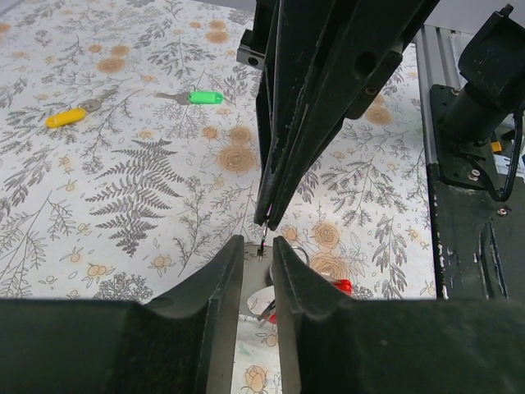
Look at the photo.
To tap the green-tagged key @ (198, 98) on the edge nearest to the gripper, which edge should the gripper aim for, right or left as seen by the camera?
right
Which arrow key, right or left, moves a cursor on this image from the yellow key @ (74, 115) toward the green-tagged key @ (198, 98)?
right
